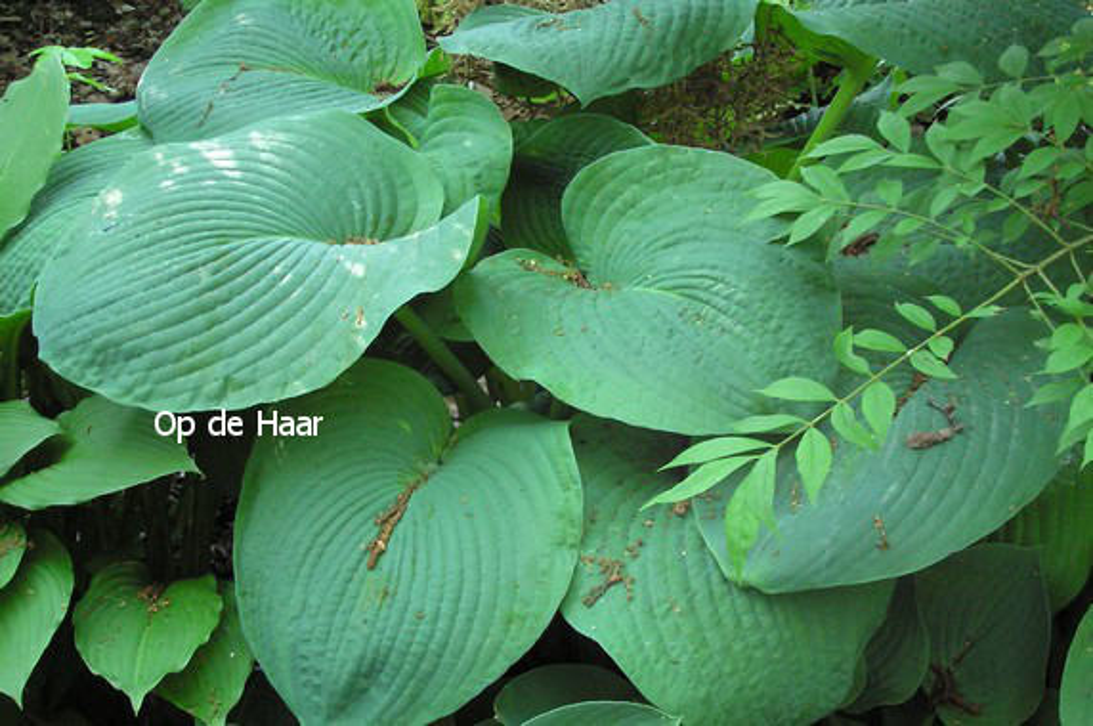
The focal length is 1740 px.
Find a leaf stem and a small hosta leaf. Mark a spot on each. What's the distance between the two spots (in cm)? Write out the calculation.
Leaf stem: at (835, 109), depth ≈ 148.1 cm
Small hosta leaf: at (142, 625), depth ≈ 124.3 cm
Gap across the image ≈ 66.9 cm
Depth gap = 148.1 - 124.3 = 23.8 cm
Distance = sqrt(gap across the image^2 + depth gap^2) = sqrt(66.9^2 + 23.8^2) = 71.0 cm
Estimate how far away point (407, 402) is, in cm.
128.4
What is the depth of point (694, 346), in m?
1.217
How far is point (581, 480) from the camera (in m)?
1.250
